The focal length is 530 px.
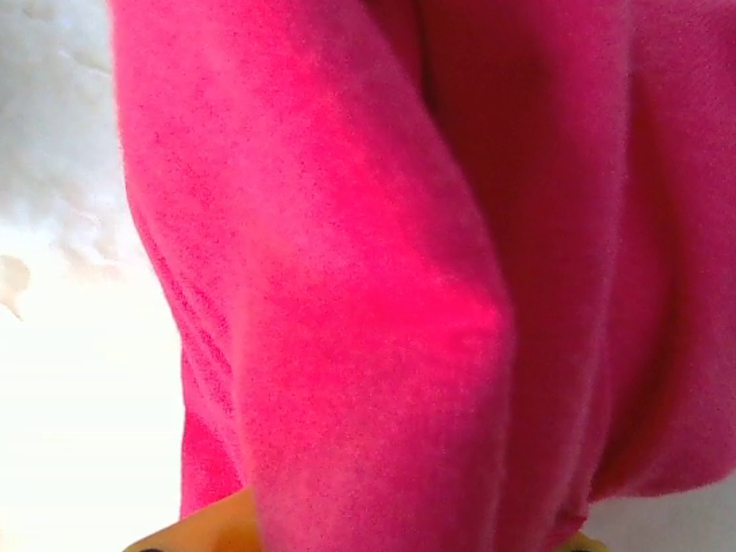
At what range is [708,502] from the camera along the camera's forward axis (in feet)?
0.451

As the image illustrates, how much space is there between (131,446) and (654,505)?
185 mm

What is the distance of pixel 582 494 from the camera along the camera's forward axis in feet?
0.227

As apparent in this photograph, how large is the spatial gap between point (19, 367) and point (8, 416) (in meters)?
0.024

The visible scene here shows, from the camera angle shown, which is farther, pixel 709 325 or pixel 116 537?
pixel 116 537

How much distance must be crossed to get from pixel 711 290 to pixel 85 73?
0.229 m

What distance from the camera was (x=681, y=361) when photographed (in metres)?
0.082

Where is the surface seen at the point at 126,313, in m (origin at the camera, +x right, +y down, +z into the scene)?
(-0.096, 0.015, 0.208)

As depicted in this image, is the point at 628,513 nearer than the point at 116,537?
Yes

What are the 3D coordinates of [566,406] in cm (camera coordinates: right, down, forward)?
(2.4, 1.6, 6.4)

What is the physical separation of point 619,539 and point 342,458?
0.408ft

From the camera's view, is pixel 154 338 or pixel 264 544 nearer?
pixel 264 544

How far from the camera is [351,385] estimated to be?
61 millimetres

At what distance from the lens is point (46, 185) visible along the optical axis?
0.223 meters

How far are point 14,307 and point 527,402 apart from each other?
24.4cm

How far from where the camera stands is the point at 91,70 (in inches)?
8.42

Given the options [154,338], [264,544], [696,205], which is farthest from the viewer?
[154,338]

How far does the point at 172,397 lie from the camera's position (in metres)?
0.201

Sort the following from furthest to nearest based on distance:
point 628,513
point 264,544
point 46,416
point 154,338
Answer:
point 46,416
point 154,338
point 628,513
point 264,544

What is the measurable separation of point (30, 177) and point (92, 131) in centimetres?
4.0

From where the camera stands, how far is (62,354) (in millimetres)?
222

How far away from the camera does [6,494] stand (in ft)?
0.774

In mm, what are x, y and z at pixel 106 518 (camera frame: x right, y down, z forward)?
(-108, 100, 214)
